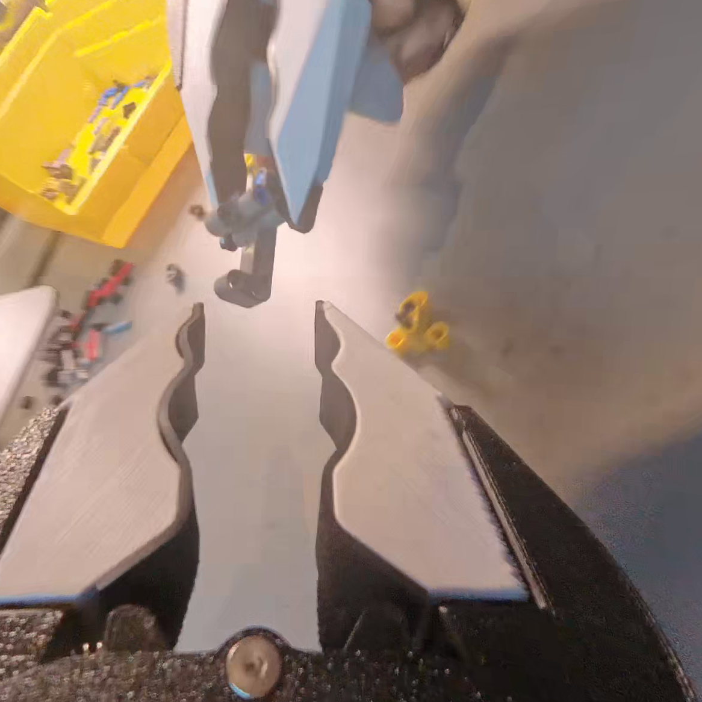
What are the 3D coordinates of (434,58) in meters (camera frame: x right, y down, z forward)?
(0.031, -0.121, 0.214)

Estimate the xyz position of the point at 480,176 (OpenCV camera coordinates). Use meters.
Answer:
(0.052, -0.075, 0.223)

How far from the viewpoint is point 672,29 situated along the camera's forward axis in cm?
21.2

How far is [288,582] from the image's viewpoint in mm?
175

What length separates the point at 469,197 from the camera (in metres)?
0.221

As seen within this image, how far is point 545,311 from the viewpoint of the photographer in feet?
0.599

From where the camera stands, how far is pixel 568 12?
0.795 feet

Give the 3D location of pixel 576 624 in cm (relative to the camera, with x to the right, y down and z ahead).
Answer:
(2.7, 3.4, 6.5)

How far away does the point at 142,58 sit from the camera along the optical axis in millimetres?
451

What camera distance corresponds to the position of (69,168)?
0.473 meters

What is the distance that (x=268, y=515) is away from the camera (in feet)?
0.630

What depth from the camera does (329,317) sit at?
12.6cm
